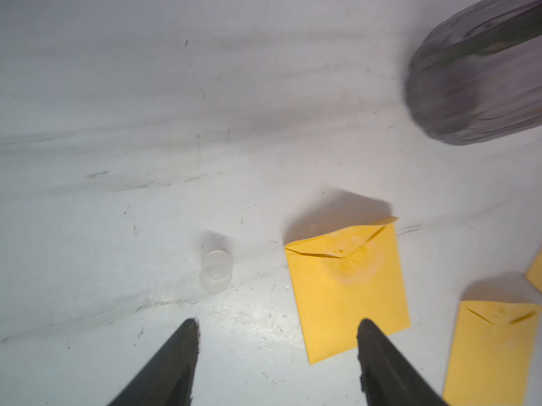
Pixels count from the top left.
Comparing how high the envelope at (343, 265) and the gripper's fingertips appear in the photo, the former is higher.
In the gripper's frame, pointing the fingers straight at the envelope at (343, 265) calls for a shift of 0.06 meters to the right and 0.07 meters down.
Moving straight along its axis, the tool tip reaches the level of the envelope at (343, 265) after 0.12 meters.
